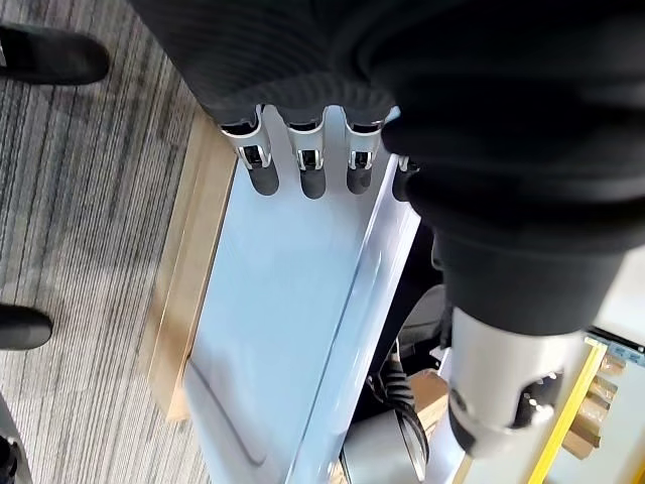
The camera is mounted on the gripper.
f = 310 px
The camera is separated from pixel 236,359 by 35 cm.
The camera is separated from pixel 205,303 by 45 cm.
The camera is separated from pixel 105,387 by 65 cm.
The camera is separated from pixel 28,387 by 57 cm.
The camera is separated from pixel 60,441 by 63 cm.
